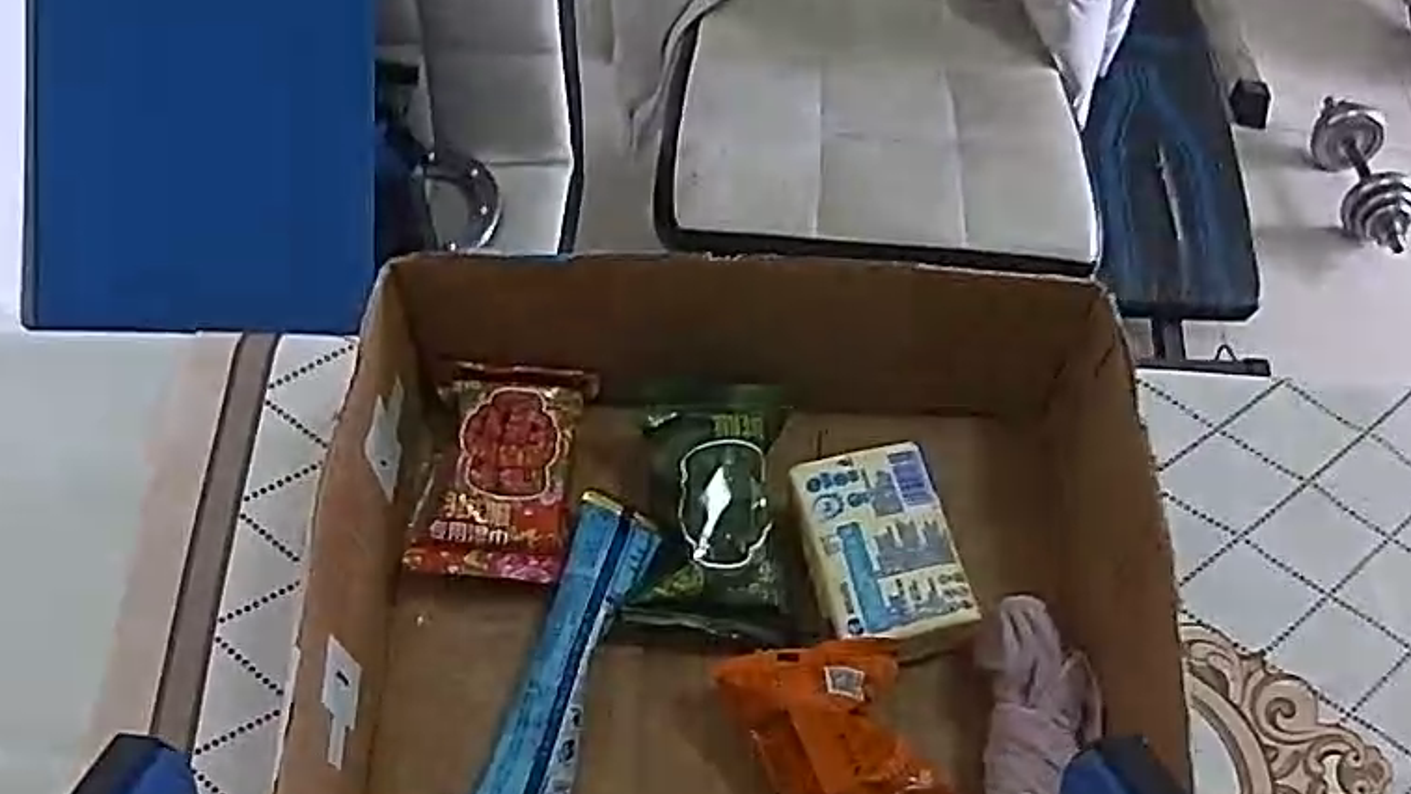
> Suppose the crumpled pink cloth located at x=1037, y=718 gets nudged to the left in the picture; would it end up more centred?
Yes
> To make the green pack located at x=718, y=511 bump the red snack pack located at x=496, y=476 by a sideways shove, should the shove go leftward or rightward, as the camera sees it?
Leftward
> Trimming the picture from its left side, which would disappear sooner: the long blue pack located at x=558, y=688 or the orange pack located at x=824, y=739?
The long blue pack
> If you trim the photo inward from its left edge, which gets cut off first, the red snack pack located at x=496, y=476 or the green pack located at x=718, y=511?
The red snack pack
